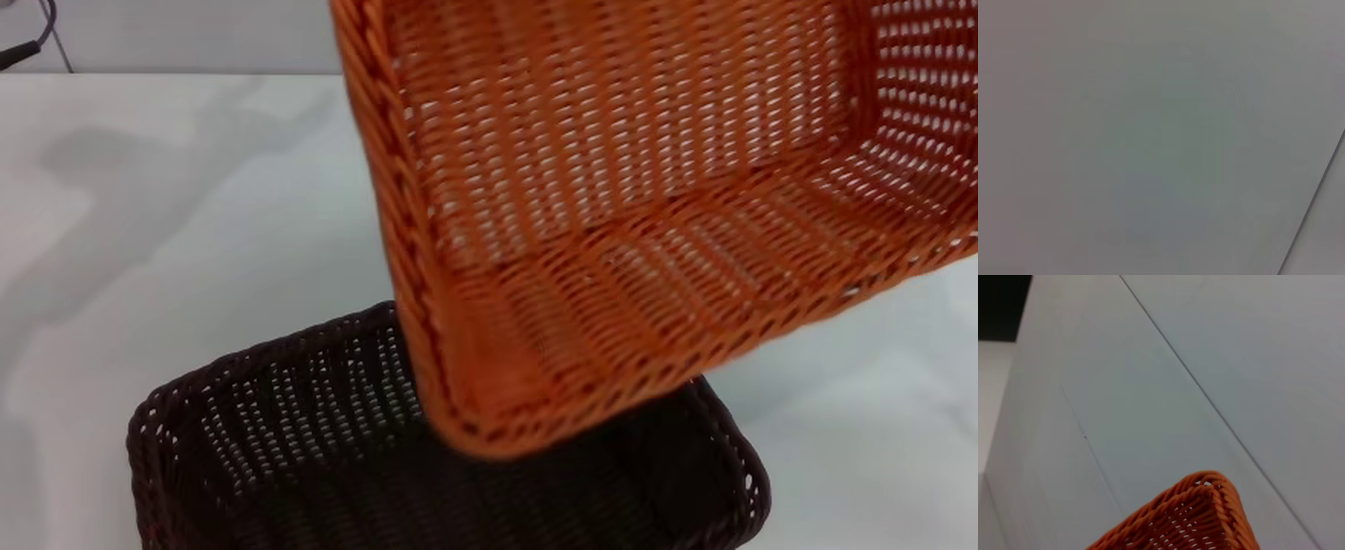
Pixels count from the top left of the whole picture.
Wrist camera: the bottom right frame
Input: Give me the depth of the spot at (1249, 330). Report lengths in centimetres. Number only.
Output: 54.9
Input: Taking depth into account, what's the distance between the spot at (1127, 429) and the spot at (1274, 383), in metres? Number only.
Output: 0.365
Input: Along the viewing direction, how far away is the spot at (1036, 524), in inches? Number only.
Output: 45.1
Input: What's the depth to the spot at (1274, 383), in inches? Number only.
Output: 20.4
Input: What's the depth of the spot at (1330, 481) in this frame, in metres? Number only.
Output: 0.466
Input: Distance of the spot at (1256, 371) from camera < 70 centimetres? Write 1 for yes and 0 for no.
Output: 1
